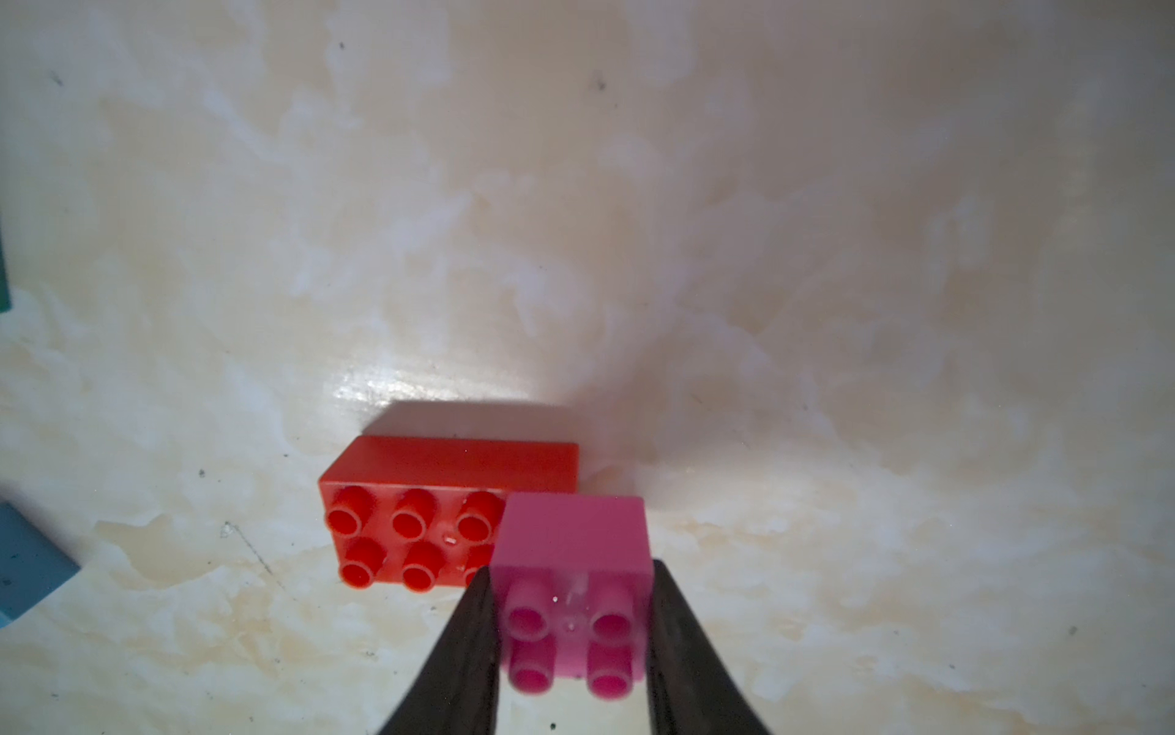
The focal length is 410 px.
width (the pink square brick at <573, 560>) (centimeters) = 3.0
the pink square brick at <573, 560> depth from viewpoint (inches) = 3.2
